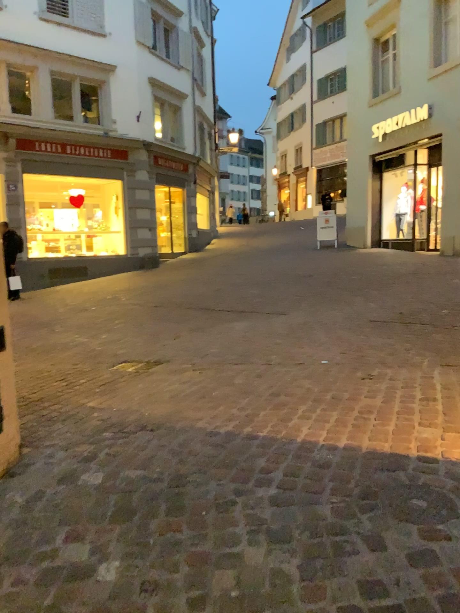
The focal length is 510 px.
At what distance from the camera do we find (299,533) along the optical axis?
6.25 ft

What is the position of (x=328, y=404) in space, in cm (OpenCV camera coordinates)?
(63, 67, 324)

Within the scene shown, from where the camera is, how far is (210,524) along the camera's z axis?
200 centimetres

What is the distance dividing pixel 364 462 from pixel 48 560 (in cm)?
143

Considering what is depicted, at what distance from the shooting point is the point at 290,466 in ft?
7.92

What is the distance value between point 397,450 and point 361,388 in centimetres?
103

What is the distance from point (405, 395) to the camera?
3305 millimetres

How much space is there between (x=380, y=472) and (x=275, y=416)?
34.6 inches

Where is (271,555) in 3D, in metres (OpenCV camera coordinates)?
(0.15, 0.91, 1.80)

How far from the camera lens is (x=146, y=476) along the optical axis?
242 centimetres

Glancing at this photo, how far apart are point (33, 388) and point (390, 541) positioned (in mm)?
3177

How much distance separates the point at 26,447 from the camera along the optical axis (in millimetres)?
2838

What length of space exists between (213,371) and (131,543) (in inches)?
96.1

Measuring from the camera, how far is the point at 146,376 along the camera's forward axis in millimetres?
4324

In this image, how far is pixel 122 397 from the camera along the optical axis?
374cm

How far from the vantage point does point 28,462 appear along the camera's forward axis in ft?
8.73

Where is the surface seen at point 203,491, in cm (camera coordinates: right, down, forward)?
(-11, 85, 226)
